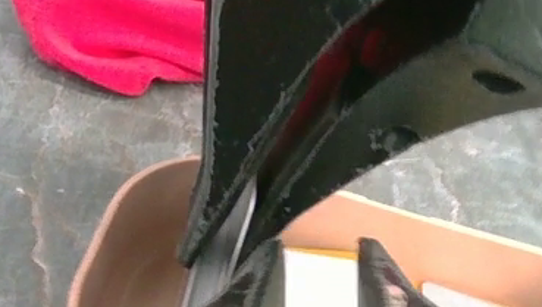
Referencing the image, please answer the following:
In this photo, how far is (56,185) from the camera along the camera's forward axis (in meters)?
0.257

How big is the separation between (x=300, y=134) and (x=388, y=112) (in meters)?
0.022

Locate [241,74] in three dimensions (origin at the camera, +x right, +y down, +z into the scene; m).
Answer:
(-0.005, -0.014, 0.111)

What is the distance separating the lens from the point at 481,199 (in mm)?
322

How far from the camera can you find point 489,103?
0.096m

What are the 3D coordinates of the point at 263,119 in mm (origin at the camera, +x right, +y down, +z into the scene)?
(-1, -6, 121)

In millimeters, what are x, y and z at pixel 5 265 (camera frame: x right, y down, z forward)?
(-91, 39, 225)

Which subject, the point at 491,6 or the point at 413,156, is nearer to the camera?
the point at 491,6

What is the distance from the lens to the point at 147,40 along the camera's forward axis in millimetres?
304

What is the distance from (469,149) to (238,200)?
24.0cm

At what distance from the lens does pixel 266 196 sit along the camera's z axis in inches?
5.56

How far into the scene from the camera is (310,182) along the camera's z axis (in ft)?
0.444

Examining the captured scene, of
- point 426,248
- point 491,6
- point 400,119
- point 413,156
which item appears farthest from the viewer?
point 413,156

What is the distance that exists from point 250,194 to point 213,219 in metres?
0.012

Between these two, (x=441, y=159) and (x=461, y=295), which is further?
(x=441, y=159)

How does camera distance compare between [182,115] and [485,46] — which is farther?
[182,115]

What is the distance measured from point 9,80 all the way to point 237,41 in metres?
0.221

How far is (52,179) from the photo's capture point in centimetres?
25.9

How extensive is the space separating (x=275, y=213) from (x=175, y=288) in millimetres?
102

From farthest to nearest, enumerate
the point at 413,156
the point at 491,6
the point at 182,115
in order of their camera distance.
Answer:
the point at 413,156, the point at 182,115, the point at 491,6

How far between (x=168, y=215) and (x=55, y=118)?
0.291ft

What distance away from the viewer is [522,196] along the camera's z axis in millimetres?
333

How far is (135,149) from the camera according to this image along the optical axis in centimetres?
28.3
